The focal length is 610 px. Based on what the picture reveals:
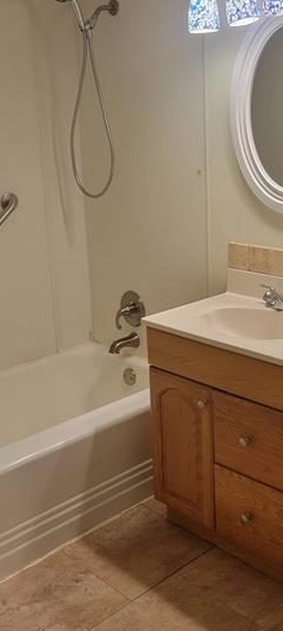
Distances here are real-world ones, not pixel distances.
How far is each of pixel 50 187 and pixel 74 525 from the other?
60.5 inches

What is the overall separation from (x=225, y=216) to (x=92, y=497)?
3.75 ft

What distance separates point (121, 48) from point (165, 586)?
2081mm

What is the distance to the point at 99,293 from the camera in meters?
3.11

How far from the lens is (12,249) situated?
286 cm

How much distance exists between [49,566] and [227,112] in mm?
1688

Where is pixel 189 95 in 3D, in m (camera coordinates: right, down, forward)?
(0.19, -0.85, 2.34)

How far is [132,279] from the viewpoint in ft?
9.36

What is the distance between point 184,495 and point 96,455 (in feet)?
1.14

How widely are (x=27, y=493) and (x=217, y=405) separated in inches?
27.4

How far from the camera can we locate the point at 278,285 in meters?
2.15

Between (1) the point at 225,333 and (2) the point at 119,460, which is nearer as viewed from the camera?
(1) the point at 225,333

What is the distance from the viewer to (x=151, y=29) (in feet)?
7.94

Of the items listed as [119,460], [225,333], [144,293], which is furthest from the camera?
[144,293]

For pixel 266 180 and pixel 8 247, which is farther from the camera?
pixel 8 247

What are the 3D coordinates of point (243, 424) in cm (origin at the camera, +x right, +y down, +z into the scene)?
(30, 32, 184)

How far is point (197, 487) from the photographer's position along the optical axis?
2051mm

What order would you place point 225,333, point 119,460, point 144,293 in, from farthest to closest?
point 144,293 > point 119,460 > point 225,333

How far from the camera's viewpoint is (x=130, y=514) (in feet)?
7.68

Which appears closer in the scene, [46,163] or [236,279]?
[236,279]

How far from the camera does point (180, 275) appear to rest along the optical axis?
8.52 feet

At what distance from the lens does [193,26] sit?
2038 mm

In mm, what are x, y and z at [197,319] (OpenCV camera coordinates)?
(189, 13, 2047)
